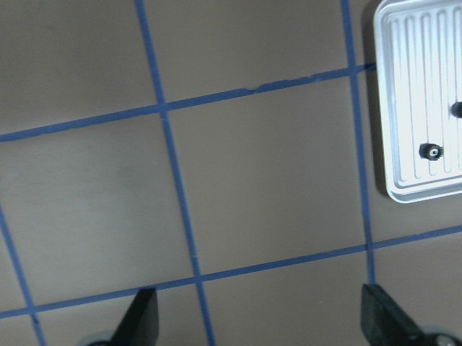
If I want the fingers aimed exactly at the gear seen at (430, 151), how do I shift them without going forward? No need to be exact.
Move 24cm right and 5cm up to align with the gear seen at (430, 151).
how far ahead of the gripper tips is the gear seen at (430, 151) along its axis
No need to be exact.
Looks like 28cm.
